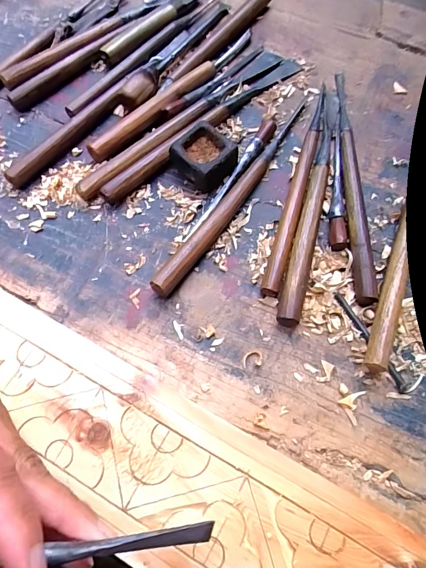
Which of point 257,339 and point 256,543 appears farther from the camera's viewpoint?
point 257,339

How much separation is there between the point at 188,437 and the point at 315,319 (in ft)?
0.438

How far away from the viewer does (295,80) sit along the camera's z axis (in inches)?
16.16

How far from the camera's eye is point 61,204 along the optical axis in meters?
0.357

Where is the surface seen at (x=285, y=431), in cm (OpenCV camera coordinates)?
(5.2, 10.5, 27.8)

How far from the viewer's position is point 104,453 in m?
0.247

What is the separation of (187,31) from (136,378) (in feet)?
1.282

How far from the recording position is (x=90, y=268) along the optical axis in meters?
0.331

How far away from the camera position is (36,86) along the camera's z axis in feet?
1.312

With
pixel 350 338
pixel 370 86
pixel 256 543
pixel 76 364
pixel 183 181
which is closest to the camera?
pixel 256 543

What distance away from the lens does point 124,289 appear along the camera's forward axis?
32.2cm

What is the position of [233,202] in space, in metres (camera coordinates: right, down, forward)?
(0.018, -0.072, 0.342)

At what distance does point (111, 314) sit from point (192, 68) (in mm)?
274

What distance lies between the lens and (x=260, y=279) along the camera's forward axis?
0.323m

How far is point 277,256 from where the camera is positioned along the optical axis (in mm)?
318

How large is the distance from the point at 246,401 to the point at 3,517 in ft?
0.554

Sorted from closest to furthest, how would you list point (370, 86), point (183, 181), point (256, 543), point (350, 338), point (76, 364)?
point (256, 543)
point (76, 364)
point (350, 338)
point (183, 181)
point (370, 86)

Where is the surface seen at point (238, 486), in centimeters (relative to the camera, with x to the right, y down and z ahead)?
(1.6, 12.4, 23.8)

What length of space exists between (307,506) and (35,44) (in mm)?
514

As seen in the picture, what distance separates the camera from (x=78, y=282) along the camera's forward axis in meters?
0.326

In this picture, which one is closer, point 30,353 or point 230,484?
point 230,484

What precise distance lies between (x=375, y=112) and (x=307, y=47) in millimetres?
110

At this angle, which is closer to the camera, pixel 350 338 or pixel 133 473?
pixel 133 473
